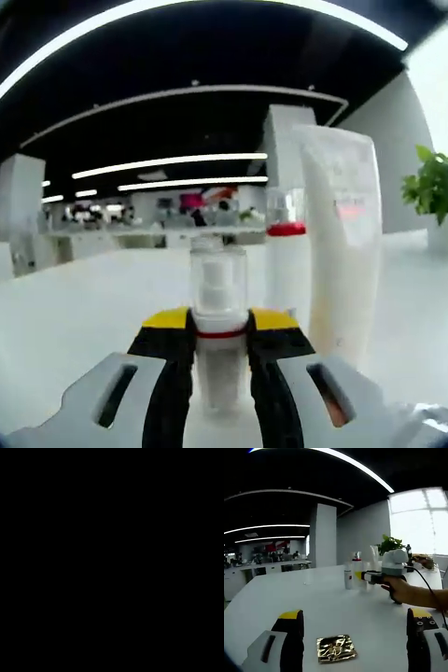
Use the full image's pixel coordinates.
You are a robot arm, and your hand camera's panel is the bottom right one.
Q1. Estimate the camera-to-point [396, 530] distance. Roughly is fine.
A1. ~2.1 m

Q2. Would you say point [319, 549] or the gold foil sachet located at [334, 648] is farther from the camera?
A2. Point [319, 549]

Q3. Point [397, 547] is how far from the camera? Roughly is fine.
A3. ~0.9 m

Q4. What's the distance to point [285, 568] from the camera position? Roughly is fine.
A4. ~3.8 m

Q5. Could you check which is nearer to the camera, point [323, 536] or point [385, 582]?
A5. Point [385, 582]

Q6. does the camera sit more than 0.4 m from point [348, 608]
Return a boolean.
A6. False

